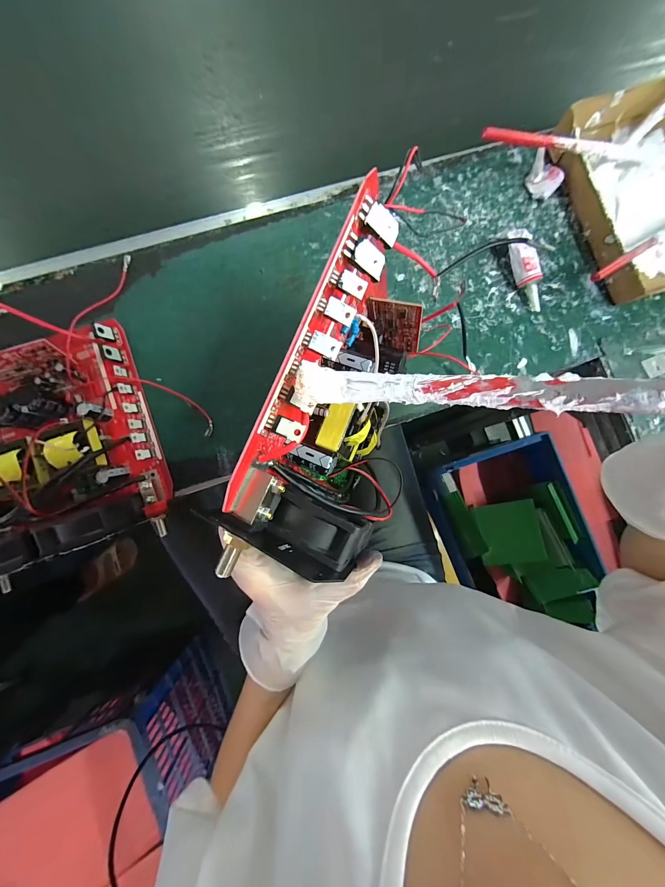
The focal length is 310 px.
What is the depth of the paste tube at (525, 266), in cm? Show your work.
Opposite edges: (517, 230), (536, 312)
True span ≈ 9.6 cm
Apparent span = √((536 - 517)² + (312 - 230)²) = 84 px
Depth = focal length × true span / apparent span = 310 × 9.6 / 84 = 35.4 cm
